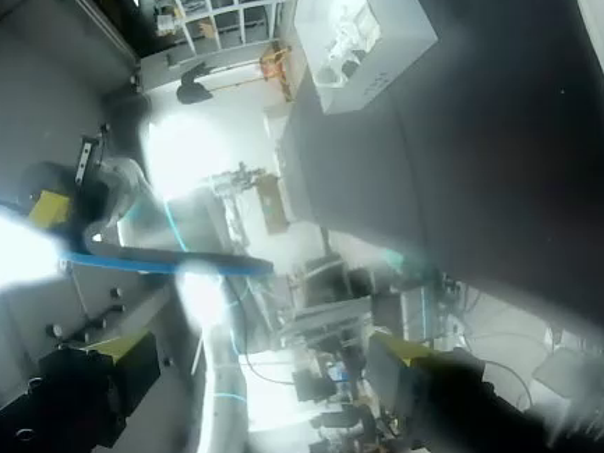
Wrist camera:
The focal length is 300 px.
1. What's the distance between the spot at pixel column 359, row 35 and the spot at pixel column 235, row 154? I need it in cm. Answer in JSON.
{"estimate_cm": 435.9}
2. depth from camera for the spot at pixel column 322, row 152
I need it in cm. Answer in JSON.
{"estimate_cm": 120.9}
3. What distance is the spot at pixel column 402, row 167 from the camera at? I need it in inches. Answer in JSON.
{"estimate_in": 23.6}
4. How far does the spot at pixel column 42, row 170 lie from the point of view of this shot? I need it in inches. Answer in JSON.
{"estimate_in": 8.1}
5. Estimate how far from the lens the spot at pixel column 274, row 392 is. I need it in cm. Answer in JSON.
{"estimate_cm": 427.3}
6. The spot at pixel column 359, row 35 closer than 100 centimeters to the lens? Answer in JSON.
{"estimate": true}
